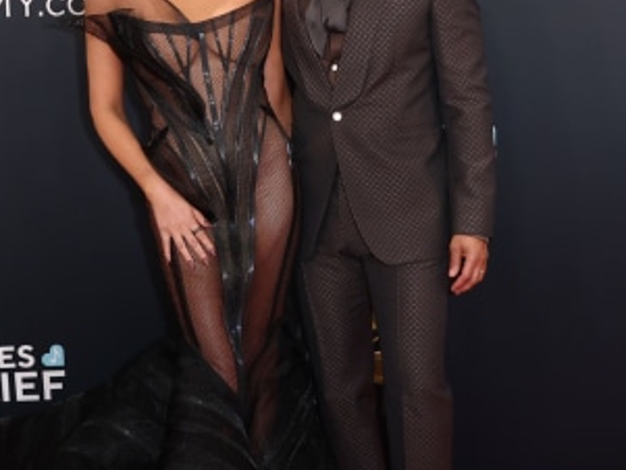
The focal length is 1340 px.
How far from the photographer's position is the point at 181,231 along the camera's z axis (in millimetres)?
2964

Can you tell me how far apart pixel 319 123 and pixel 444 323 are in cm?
53

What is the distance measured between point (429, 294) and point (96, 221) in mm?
1072

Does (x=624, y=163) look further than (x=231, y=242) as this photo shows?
Yes

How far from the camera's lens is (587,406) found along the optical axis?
3925 mm

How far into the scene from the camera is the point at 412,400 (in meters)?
3.02

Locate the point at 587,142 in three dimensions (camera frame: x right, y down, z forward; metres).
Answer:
(0.76, -0.26, 3.75)

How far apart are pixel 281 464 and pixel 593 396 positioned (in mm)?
1169

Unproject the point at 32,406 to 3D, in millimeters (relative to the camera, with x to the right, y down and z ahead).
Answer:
(-783, 479, 3707)

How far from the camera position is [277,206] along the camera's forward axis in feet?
9.96

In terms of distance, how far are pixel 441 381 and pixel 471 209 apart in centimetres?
40

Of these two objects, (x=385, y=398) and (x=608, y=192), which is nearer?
(x=385, y=398)

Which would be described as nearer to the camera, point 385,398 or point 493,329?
point 385,398

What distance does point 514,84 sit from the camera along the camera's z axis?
3.69 m

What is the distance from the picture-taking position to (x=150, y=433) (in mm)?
3162

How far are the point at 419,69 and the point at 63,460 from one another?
1.21m

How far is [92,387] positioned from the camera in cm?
363

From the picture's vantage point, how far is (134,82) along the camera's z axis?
10.0 ft

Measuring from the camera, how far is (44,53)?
352 cm

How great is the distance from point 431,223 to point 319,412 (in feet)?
1.95

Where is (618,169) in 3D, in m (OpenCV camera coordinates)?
(0.86, -0.18, 3.79)
